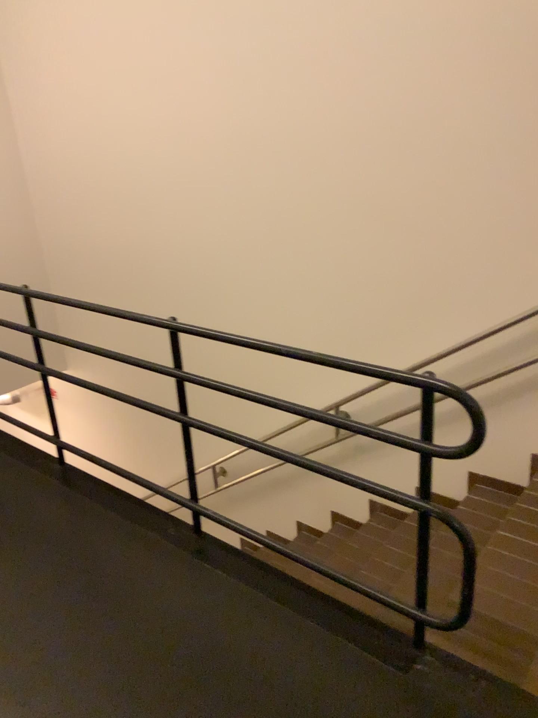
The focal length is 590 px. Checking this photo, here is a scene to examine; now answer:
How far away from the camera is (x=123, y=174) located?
3754mm

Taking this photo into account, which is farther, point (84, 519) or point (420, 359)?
point (420, 359)

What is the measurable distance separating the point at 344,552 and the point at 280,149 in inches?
79.8

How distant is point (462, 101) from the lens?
7.59 ft

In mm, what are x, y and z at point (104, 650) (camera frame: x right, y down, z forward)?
(-506, 922, 1828)

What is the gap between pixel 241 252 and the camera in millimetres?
3344

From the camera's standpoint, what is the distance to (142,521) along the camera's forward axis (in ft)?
7.91

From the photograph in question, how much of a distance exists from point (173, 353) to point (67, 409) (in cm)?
283

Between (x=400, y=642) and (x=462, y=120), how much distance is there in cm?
190

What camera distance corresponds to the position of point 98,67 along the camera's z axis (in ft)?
11.9

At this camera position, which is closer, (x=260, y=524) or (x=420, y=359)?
(x=420, y=359)

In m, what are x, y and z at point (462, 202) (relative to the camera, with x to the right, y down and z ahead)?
(0.80, -0.62, 2.45)

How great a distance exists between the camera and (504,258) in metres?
2.43

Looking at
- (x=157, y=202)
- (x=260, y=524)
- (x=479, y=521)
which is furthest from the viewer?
(x=260, y=524)

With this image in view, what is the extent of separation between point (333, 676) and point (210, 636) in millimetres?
401

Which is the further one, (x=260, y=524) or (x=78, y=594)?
(x=260, y=524)

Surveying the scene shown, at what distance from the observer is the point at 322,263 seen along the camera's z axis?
3021mm

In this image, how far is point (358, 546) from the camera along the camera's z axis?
9.70ft

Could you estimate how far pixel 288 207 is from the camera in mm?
3035

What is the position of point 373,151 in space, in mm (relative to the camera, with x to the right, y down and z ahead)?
(464, -883, 2627)

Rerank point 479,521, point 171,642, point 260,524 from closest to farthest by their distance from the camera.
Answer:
point 171,642, point 479,521, point 260,524

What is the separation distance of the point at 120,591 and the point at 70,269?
2.98m

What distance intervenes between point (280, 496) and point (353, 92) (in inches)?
95.5
